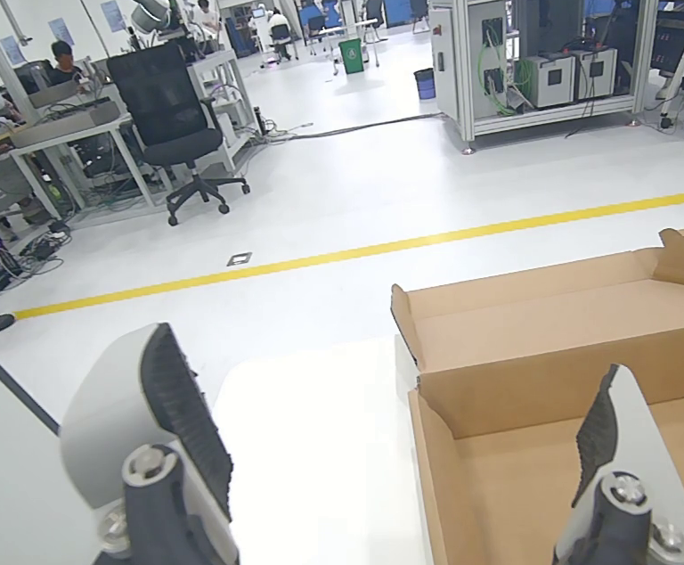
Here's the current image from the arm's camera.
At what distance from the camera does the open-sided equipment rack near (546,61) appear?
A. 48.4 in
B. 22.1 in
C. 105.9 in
C
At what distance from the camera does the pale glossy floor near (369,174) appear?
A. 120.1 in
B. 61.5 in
A
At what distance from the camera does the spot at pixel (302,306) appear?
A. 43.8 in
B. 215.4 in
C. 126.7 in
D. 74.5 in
D
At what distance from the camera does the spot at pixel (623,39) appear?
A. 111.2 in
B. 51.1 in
A
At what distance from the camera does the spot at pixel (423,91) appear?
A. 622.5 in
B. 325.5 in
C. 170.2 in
C
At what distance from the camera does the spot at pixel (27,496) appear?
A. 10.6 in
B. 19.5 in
B
